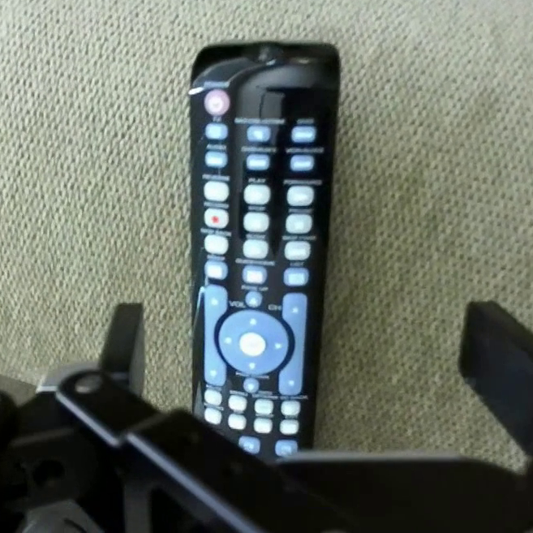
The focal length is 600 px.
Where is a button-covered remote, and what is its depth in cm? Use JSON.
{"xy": [264, 233], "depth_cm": 20.1}
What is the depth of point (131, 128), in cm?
24.0
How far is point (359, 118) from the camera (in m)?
0.23
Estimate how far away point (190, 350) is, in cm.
25.1
